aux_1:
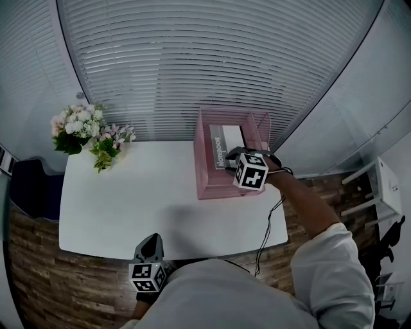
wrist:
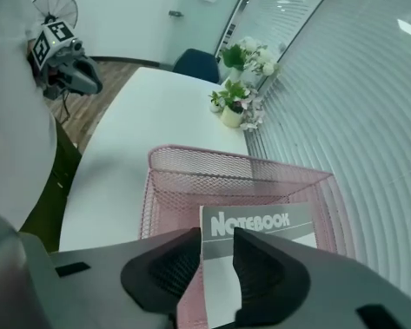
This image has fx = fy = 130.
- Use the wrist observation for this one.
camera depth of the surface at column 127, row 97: 51.3 centimeters
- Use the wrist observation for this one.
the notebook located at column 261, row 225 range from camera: 16.1 centimeters
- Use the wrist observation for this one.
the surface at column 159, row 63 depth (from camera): 222.4 centimeters
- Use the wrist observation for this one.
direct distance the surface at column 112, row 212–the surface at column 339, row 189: 55.9 centimeters
